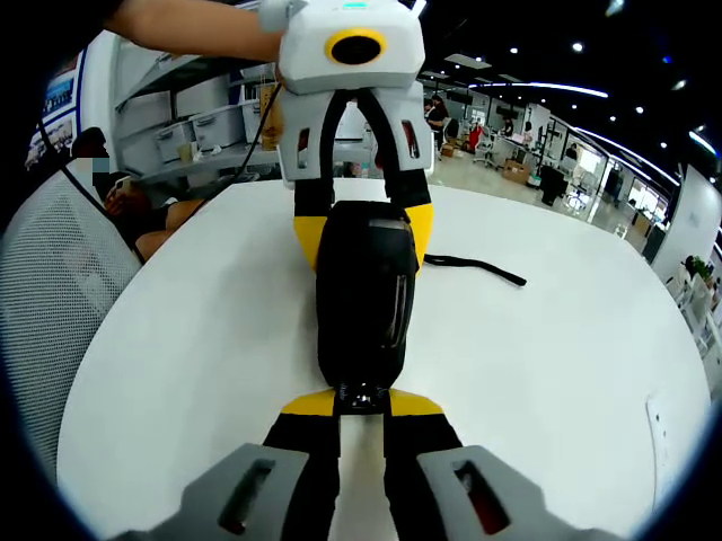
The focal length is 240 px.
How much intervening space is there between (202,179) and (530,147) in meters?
5.398

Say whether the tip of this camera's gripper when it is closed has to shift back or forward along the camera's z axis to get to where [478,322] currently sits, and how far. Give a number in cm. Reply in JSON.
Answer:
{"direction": "forward", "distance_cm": 4.1}

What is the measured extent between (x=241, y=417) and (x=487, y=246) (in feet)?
0.937

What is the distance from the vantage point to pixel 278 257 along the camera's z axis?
0.216 m

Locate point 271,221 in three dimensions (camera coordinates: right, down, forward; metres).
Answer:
(-0.114, -0.070, 0.270)

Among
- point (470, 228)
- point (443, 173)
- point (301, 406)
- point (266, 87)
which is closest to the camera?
point (301, 406)

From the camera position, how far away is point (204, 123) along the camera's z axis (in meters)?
0.854

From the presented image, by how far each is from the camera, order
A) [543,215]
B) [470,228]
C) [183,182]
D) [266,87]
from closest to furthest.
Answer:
1. [470,228]
2. [543,215]
3. [266,87]
4. [183,182]

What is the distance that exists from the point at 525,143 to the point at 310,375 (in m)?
5.505

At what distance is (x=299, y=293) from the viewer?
0.597ft

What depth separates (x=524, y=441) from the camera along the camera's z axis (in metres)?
0.094

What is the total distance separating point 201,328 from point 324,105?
0.175m

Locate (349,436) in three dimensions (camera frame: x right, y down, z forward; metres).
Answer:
(-0.008, 0.082, 0.104)

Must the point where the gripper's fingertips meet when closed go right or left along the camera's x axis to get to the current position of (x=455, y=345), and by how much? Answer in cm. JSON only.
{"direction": "right", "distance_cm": 5.8}

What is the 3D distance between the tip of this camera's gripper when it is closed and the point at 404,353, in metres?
0.039

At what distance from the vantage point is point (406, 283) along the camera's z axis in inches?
3.74

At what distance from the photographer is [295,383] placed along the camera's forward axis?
126 millimetres

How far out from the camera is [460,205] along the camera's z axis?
13.41 inches

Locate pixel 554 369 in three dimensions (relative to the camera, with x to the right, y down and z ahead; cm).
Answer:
(14.7, 7.0, 13.1)

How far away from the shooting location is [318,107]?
0.371 ft

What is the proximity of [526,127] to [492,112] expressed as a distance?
882 millimetres

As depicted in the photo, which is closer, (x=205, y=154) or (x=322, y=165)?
(x=322, y=165)

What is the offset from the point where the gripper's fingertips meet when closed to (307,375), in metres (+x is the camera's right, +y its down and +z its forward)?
(-0.038, -0.004, 0.005)

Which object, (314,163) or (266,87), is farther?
(266,87)

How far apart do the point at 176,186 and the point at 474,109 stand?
18.997 ft

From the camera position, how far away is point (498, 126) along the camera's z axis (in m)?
4.105

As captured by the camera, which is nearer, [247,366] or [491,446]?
[491,446]
